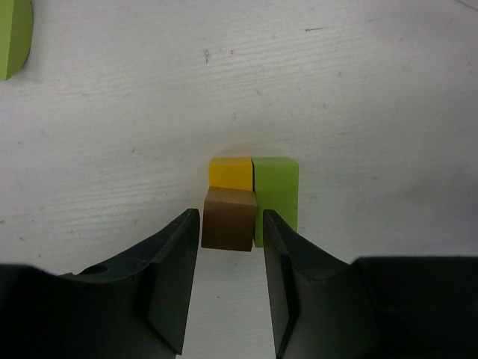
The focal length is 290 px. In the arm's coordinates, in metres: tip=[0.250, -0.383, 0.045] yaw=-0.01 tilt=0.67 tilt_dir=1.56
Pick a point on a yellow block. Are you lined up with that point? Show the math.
Yellow block: at (229, 172)
Going straight down, the gripper lands at: (227, 229)
Gap right in the image ≈ 0.001 m
Gap up in the image ≈ 0.027 m
Image right, in the arm's axes = (cos(yaw), sin(yaw)) = (cos(-0.01), sin(-0.01)) = (1.000, -0.010)
Image up, in the arm's axes = (-sin(yaw), cos(yaw)) = (0.010, 1.000)
Move = gap right × image right + gap up × image up = 0.001 × (1.000, -0.010) + 0.027 × (0.010, 1.000) = (0.001, 0.027) m
New position = tip + move = (0.250, -0.383) + (0.001, 0.027) = (0.251, -0.356) m
Distance to move = √(0.001² + 0.027²) = 0.027 m
Lined up (within 0.02 m)? 0.027 ≥ 0.02, so no
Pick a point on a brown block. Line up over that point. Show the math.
Brown block: at (229, 209)
Going straight down, the gripper lands at: (227, 229)
Gap right in the image ≈ 0.002 m
Gap up in the image ≈ 0.013 m
Image right, in the arm's axes = (cos(yaw), sin(yaw)) = (cos(-0.01), sin(-0.01)) = (1.000, -0.010)
Image up, in the arm's axes = (-sin(yaw), cos(yaw)) = (0.010, 1.000)
Move = gap right × image right + gap up × image up = 0.002 × (1.000, -0.010) + 0.013 × (0.010, 1.000) = (0.002, 0.013) m
New position = tip + move = (0.250, -0.383) + (0.002, 0.013) = (0.252, -0.370) m
Distance to move = √(0.002² + 0.013²) = 0.013 m
Lined up already (within 0.02 m)? 0.013 < 0.02, so yes
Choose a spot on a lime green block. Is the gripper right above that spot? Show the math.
Lime green block: at (276, 173)
Going straight down, the gripper lands at: (227, 229)
Gap right in the image ≈ 0.027 m
Gap up in the image ≈ 0.027 m
Image right, in the arm's axes = (cos(yaw), sin(yaw)) = (cos(-0.01), sin(-0.01)) = (1.000, -0.010)
Image up, in the arm's axes = (-sin(yaw), cos(yaw)) = (0.010, 1.000)
Move = gap right × image right + gap up × image up = 0.027 × (1.000, -0.010) + 0.027 × (0.010, 1.000) = (0.027, 0.027) m
New position = tip + move = (0.250, -0.383) + (0.027, 0.027) = (0.277, -0.356) m
Distance to move = √(0.027² + 0.027²) = 0.038 m
Lined up (within 0.02 m)? 0.038 ≥ 0.02, so no
